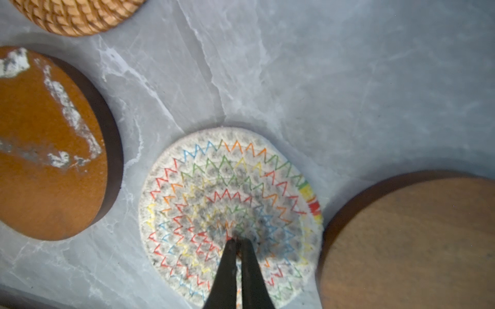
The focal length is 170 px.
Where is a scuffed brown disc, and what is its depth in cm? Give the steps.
Pixel: (62, 162)
Edges: (61, 61), (61, 239)
Size in the image = 239 − 61 = 178 px
Physical size ≈ 10.2 cm
Depth = focal length × physical size ÷ size in the image = 170 × 10.2 ÷ 178 = 9.7 cm
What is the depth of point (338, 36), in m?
0.080
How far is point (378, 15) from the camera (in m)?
0.076
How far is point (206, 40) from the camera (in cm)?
8.9
